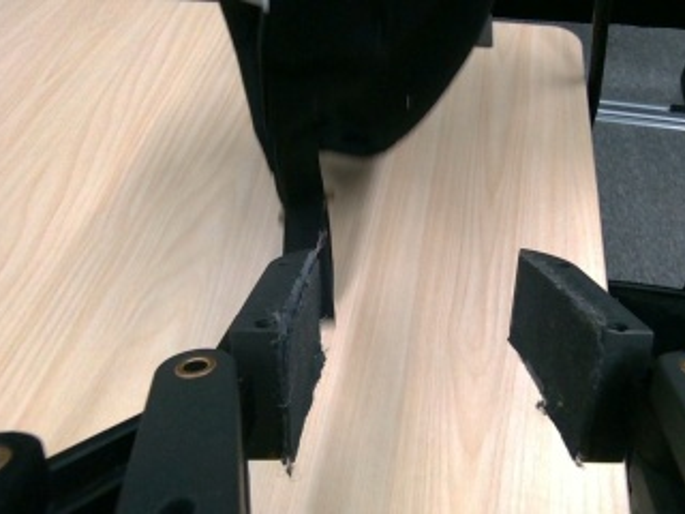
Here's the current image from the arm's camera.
Measured from the camera, point (461,279) is 26.3 centimeters away.
The distance of point (564,206) from point (459,431) is about 15.9 centimeters.
The distance from the camera to point (459,431) is 21.8 centimeters.
The vector from point (73,401) to point (219,180) has a length of 15.5 centimeters.
The distance between the camera and point (219,180) comes out to 32.0 centimeters.
Between point (564,206) and point (73,401), the lens is nearest to point (73,401).
